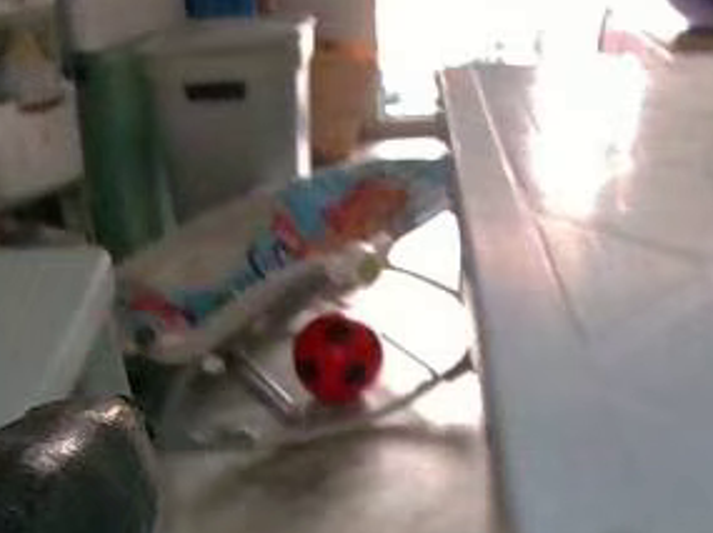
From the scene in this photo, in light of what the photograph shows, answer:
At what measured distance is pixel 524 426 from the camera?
27.5cm

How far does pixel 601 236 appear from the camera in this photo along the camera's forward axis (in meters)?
0.41

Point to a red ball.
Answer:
[333,354]

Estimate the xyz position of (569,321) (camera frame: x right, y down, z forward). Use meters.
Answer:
(0.071, 0.019, 0.337)

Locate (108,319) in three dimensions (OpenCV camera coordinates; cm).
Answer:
(-27.3, 6.0, 114.6)

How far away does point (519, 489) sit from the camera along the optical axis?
247 mm

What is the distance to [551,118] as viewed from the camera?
0.60m

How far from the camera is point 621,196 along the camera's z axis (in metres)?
0.46

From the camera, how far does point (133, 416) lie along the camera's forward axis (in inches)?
4.13

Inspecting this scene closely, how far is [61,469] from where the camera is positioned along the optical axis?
0.266ft

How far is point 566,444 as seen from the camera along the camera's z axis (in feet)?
0.87
